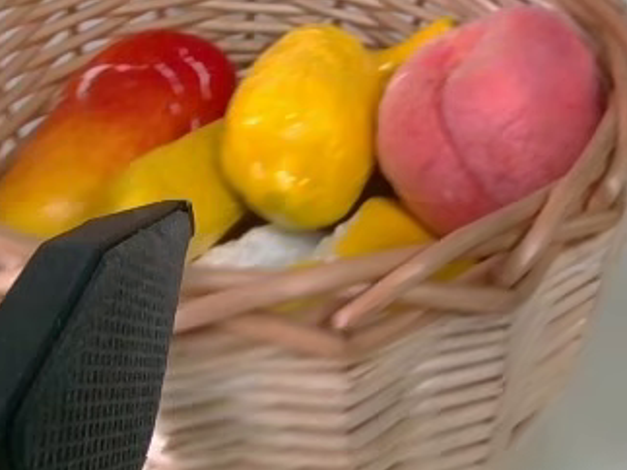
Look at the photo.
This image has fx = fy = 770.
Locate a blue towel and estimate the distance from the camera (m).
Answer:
There isn't a blue towel in this view.
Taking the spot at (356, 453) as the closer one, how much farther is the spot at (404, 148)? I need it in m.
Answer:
0.035 meters
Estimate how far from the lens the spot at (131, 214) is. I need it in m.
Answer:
0.097 meters
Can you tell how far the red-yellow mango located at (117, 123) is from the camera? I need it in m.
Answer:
0.237 meters
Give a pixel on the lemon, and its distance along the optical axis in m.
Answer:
(299, 123), 0.204 meters
